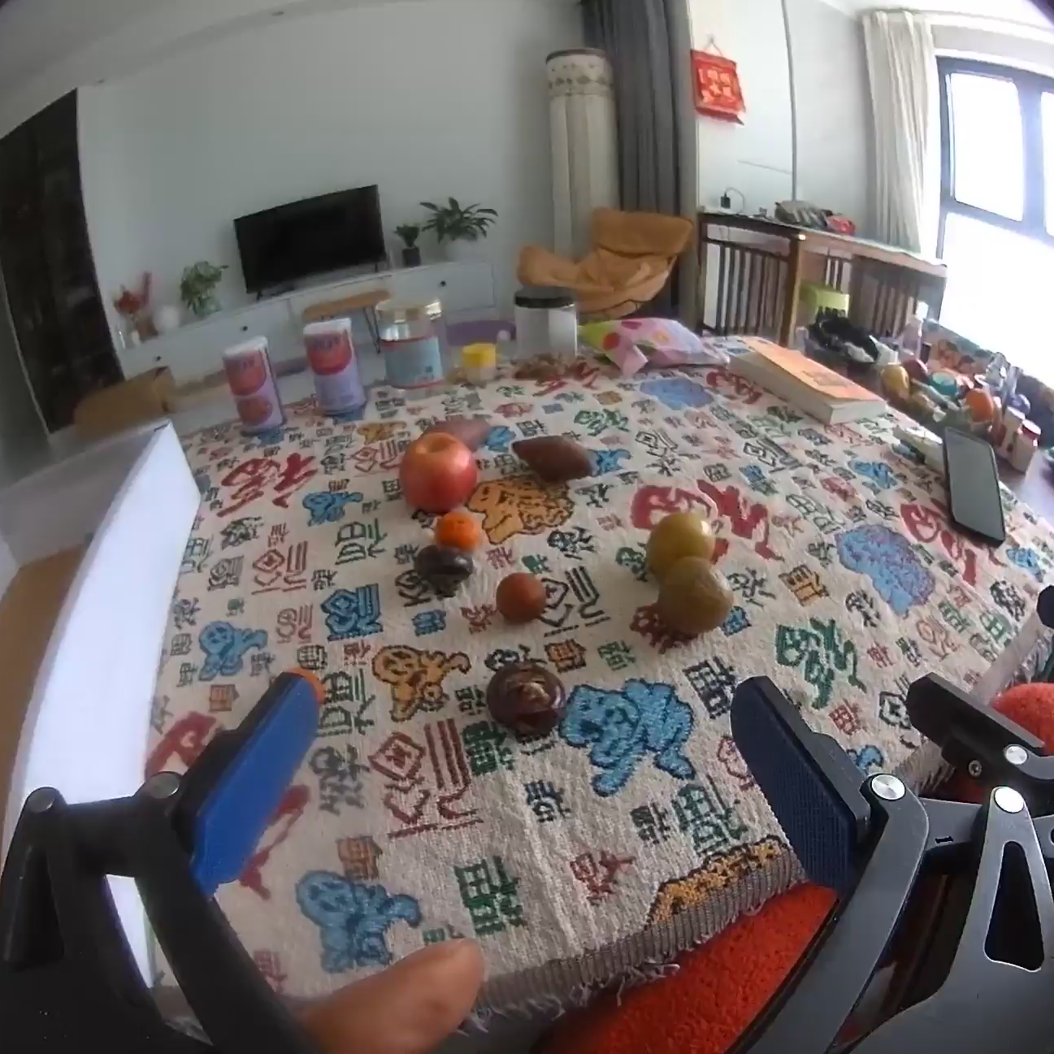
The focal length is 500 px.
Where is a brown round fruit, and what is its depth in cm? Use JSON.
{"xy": [520, 597], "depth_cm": 30.6}
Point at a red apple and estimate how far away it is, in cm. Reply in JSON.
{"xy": [439, 469], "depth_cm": 39.4}
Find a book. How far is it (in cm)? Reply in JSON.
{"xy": [827, 395], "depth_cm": 52.0}
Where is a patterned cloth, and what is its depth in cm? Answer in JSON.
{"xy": [588, 850], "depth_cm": 20.1}
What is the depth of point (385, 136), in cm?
211.1
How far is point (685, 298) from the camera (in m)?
2.365
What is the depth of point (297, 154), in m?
2.015
